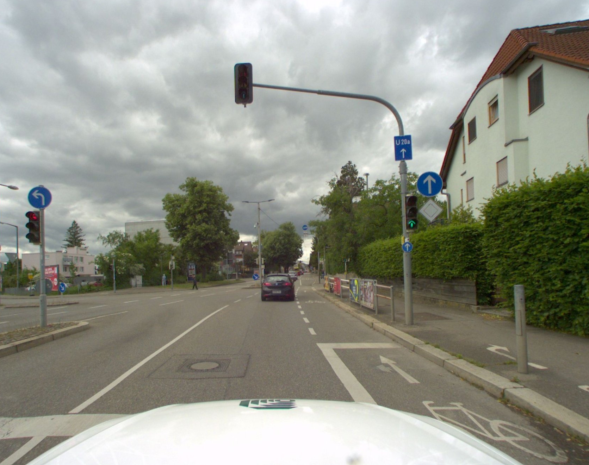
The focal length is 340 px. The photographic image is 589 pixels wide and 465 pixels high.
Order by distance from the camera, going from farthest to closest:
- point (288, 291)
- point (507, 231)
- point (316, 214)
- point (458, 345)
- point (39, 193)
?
point (316, 214) > point (288, 291) > point (39, 193) > point (507, 231) > point (458, 345)

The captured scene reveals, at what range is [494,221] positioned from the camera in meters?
8.38

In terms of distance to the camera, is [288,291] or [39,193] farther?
[288,291]

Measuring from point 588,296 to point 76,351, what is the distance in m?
9.52

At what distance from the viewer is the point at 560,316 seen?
711cm

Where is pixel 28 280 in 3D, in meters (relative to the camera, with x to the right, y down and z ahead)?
(-33.48, 5.81, 39.46)

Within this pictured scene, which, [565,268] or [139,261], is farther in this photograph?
[139,261]

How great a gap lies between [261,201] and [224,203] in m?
14.2

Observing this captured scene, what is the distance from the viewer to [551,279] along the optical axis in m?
6.88

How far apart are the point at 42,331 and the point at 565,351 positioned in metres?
10.6

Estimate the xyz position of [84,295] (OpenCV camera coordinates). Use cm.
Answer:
(-2077, 599, 3126)

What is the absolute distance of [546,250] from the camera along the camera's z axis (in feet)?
22.6

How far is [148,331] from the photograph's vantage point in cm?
854

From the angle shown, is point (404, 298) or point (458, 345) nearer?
point (458, 345)

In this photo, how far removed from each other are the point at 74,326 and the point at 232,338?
457 centimetres

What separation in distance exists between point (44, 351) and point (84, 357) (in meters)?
1.44

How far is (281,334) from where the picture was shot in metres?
8.00

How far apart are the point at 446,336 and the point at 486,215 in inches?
130

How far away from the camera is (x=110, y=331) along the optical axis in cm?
850

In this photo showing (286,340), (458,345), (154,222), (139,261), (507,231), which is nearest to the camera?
(458,345)

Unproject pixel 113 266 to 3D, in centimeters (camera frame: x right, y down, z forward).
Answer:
(-1998, 372, 3568)

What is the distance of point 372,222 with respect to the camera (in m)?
22.8

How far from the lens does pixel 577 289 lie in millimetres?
6531
